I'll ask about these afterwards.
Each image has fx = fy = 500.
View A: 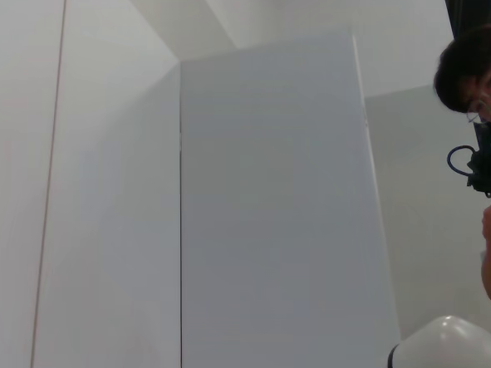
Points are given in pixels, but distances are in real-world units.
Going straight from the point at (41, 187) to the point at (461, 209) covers 164.2 cm.
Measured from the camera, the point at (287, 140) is 101.9 cm away.
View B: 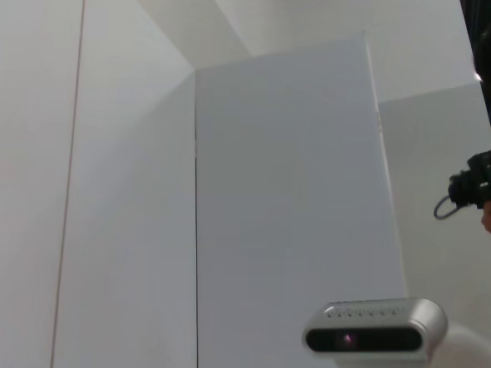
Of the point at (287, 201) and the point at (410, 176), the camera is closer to the point at (287, 201).
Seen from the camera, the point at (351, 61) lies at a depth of 106.9 cm.
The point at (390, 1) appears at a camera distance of 224.8 cm.
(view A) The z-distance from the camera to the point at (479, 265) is 181.4 cm.
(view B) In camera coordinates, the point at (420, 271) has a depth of 188.3 cm.
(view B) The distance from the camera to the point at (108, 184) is 75.7 cm.
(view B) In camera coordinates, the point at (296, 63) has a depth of 110.3 cm.
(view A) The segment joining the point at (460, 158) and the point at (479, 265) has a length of 40.6 cm.
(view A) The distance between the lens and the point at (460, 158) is 194.6 cm.
